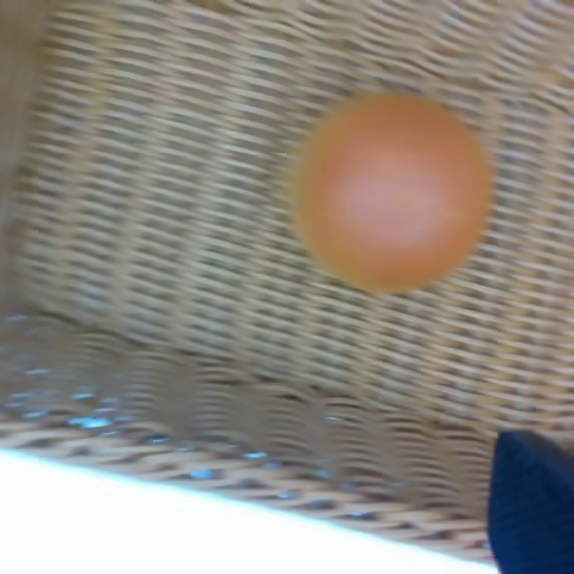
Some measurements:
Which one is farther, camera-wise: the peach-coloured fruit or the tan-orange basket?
The tan-orange basket

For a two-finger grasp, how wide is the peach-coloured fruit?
6.6 cm

